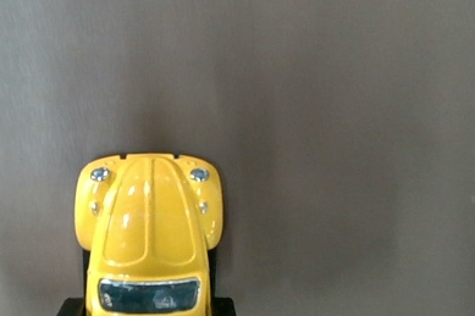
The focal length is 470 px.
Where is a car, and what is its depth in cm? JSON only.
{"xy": [147, 206], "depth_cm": 14.3}
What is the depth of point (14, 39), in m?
0.154
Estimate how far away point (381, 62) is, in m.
0.162
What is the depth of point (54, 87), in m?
0.157
